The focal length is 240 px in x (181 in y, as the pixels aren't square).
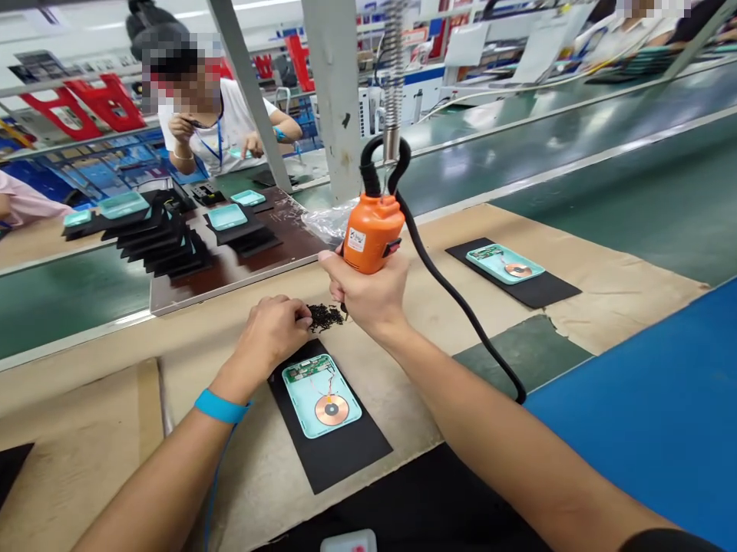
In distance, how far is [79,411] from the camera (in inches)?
10.93

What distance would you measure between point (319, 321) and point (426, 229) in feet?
1.208

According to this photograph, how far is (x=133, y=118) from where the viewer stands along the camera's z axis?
2.307 metres

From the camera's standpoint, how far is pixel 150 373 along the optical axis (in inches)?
12.48

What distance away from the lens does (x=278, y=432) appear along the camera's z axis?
268 millimetres

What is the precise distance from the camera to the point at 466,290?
1.415 feet

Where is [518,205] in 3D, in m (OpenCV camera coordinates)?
(0.347, -0.223, 0.644)

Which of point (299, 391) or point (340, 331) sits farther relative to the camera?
point (340, 331)

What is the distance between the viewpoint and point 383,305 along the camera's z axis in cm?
23.5

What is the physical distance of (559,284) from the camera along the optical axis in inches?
17.52

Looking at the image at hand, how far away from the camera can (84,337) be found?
1.229 feet

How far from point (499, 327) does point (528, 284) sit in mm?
120

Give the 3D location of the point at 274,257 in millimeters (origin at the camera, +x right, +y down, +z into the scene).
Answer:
(-209, -54, 509)

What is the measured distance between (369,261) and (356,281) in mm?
27

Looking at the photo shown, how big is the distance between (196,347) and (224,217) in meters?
0.360

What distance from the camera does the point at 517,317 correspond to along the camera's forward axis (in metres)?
0.400

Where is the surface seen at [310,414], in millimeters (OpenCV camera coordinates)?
(-71, 221, 279)

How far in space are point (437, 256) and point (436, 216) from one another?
0.599 ft

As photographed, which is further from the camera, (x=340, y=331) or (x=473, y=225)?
(x=473, y=225)

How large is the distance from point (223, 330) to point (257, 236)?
260mm

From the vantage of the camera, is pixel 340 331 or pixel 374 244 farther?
pixel 340 331

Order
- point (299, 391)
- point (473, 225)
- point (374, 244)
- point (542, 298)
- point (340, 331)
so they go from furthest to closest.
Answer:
point (473, 225) > point (542, 298) > point (340, 331) > point (299, 391) > point (374, 244)

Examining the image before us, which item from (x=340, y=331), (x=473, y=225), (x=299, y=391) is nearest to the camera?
(x=299, y=391)
